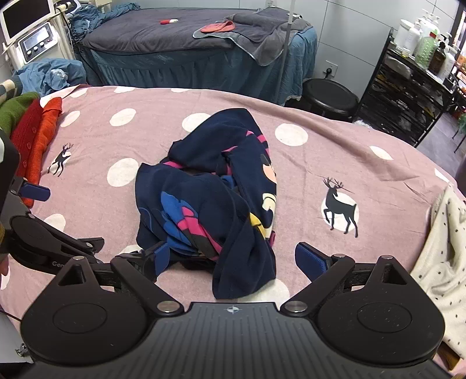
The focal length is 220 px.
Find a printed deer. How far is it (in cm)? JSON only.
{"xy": [334, 205], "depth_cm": 34.3}
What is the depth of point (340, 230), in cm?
31.6
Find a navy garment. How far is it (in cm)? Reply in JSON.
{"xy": [207, 200], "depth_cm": 26.5}
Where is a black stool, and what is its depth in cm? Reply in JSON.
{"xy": [324, 98], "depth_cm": 95.7}
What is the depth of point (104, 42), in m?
1.005
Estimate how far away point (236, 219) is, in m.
0.242
